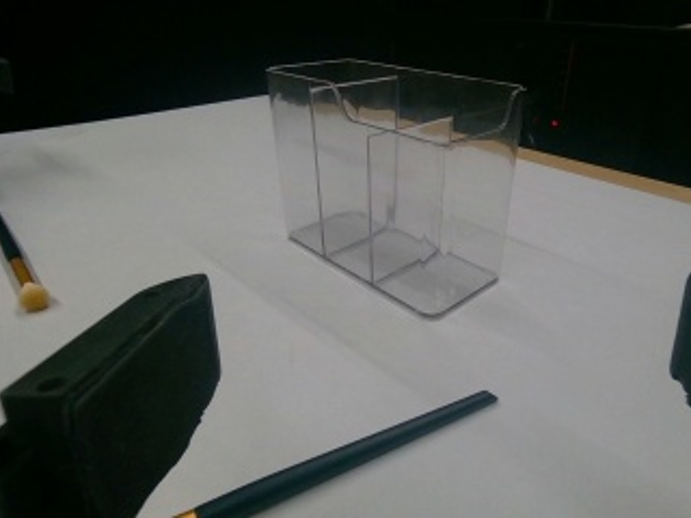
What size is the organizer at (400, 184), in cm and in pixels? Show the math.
True size ≈ 12.1 cm
Edge pixels: (370, 282), (398, 68)
Size in pixels = √((398 − 370)² + (282 − 68)²) = 216 px
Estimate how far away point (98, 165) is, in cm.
41.9
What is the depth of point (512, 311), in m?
0.234
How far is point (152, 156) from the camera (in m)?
0.442
